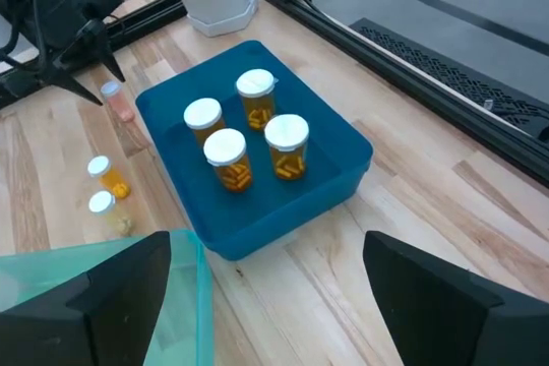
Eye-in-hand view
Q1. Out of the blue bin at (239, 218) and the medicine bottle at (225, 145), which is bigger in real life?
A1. the blue bin

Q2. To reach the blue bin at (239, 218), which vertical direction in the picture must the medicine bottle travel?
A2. down

